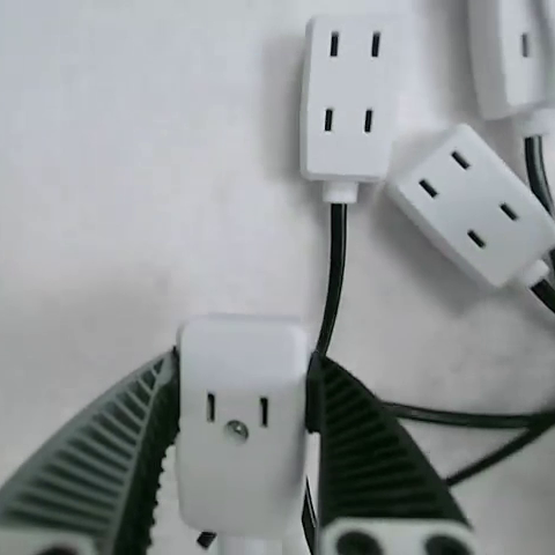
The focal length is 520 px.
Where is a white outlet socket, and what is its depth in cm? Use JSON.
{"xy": [242, 445], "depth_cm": 12.3}
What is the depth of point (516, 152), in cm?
15.7
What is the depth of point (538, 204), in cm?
15.4
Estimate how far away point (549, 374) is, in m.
0.17
